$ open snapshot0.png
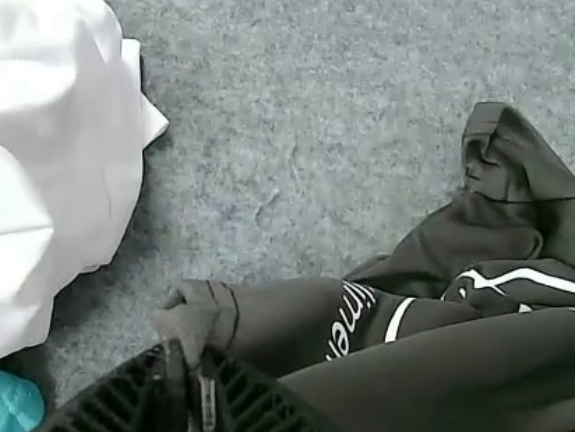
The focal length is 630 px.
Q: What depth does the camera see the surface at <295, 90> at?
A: 36.7 centimeters
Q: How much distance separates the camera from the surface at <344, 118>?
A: 36.6 centimeters
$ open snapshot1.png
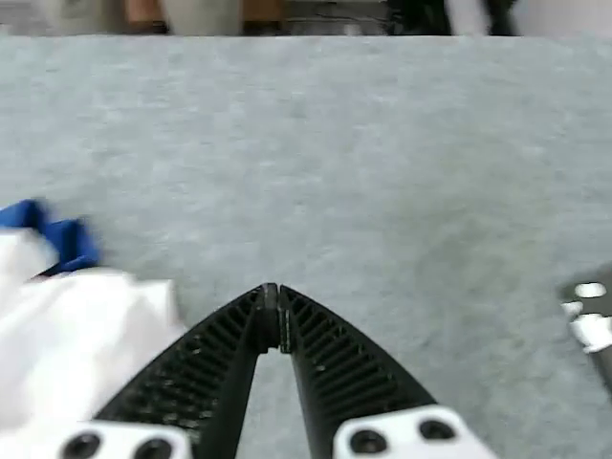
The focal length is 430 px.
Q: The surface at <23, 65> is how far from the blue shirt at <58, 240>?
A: 16.8 centimeters
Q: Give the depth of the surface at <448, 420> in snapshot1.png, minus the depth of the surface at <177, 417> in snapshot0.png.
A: -4.1 centimeters
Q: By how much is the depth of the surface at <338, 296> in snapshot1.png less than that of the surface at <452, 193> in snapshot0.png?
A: 5.4 centimeters
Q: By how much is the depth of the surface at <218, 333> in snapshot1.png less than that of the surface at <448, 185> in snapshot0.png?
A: 25.4 centimeters
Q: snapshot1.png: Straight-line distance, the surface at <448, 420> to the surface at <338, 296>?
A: 22.9 centimeters
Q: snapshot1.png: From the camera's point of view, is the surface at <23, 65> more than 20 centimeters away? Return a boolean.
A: true
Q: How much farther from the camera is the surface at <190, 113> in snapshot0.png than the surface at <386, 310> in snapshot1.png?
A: 4.7 centimeters
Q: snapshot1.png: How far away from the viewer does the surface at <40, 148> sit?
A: 34.6 centimeters
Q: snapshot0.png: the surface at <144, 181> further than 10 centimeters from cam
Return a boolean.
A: true
